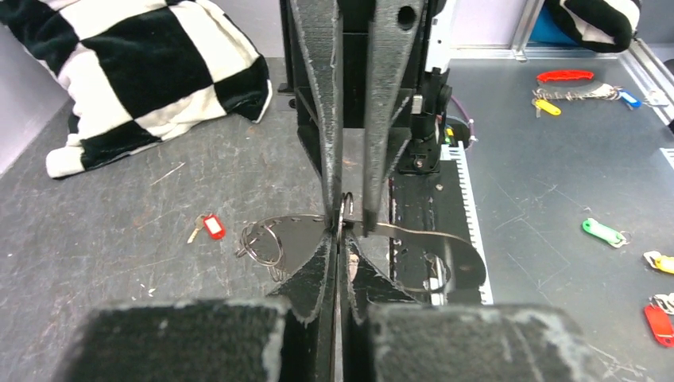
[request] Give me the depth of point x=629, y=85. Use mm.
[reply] 701
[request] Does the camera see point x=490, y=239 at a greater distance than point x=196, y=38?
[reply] no
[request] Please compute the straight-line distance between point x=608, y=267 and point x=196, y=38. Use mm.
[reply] 746
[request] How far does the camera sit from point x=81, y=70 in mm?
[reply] 568
